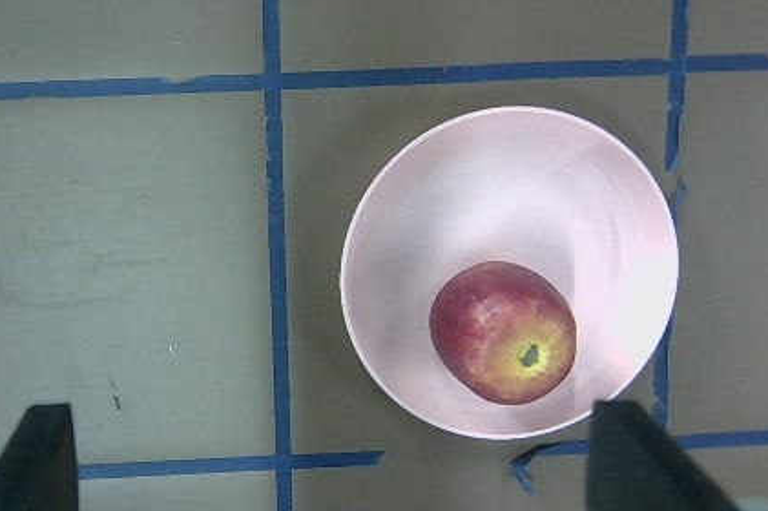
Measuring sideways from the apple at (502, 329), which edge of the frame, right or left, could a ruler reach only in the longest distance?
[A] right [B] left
B
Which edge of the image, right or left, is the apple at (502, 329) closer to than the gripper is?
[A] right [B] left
A
